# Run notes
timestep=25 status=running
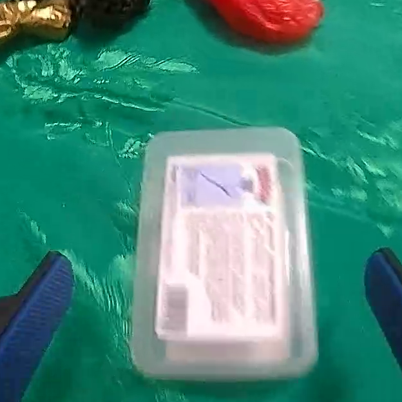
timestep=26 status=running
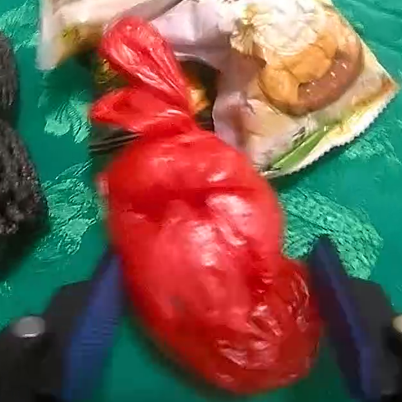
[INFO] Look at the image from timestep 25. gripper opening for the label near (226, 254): 4.1cm
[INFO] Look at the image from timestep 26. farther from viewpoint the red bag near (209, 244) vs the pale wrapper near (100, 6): the pale wrapper
